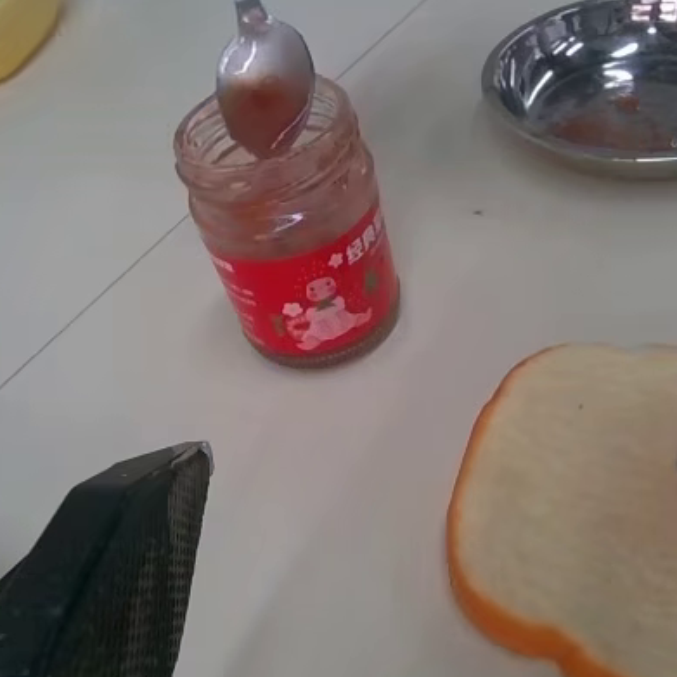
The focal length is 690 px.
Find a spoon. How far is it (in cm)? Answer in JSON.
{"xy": [264, 70], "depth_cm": 18.2}
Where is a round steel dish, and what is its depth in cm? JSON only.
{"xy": [672, 82], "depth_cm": 31.0}
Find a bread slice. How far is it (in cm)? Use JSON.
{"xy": [575, 558], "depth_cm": 17.4}
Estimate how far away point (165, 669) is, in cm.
8.2
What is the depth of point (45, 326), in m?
0.281
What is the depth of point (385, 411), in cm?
22.5
